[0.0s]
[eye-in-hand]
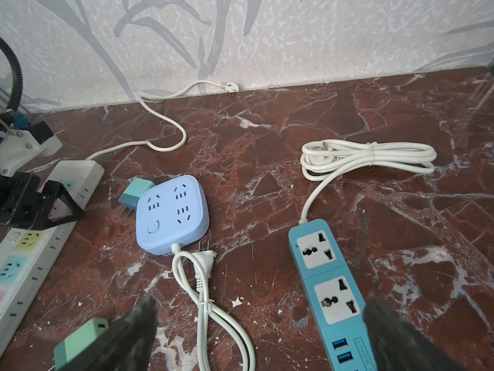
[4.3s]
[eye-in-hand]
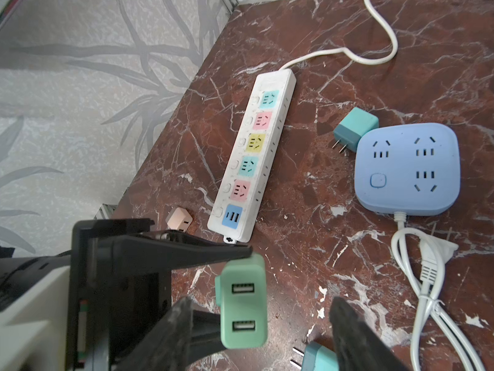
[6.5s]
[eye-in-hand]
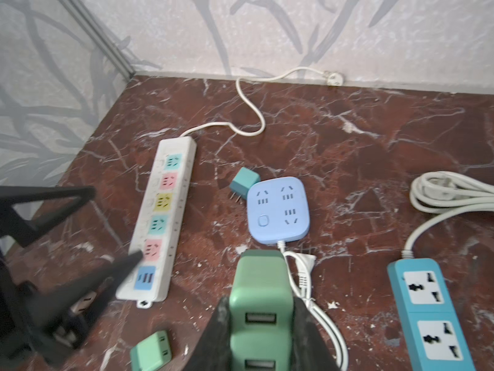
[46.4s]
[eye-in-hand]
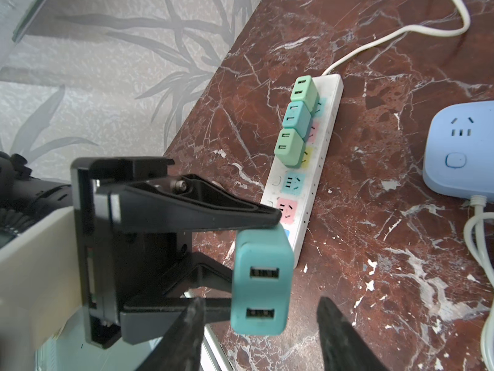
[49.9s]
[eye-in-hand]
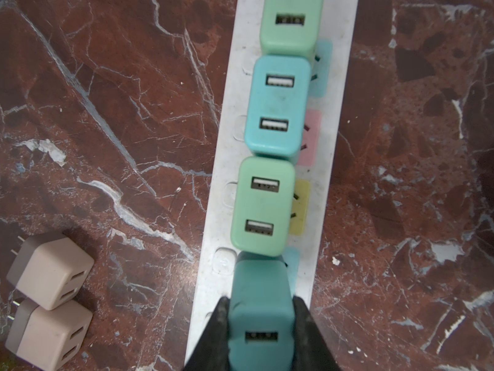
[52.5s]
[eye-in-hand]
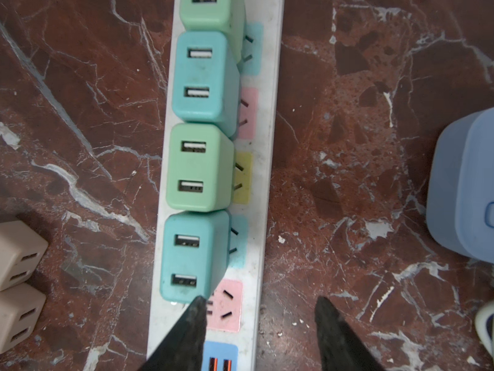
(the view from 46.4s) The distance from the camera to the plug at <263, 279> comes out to 88 millimeters.
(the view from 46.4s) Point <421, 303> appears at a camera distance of 216 millimeters.
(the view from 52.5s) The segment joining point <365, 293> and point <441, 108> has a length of 152 millimeters.
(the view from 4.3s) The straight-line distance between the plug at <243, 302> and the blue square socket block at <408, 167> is 229 millimeters.
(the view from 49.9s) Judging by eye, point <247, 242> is 93 millimeters from the camera.
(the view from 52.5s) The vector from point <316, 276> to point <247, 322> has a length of 64 millimeters.
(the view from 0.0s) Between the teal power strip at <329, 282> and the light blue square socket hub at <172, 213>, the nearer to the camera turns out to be the teal power strip.
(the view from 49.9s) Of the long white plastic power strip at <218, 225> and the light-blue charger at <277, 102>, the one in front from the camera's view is the light-blue charger.
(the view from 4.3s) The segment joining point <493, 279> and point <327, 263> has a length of 154 millimeters.
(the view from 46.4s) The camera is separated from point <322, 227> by 304 millimeters.
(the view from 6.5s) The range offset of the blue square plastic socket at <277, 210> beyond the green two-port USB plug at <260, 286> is 261 millimeters.
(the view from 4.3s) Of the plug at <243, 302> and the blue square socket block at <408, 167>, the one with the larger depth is the blue square socket block.
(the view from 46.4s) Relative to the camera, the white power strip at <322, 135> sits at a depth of 318 millimeters.
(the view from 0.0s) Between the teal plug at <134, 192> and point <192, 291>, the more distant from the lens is the teal plug at <134, 192>.
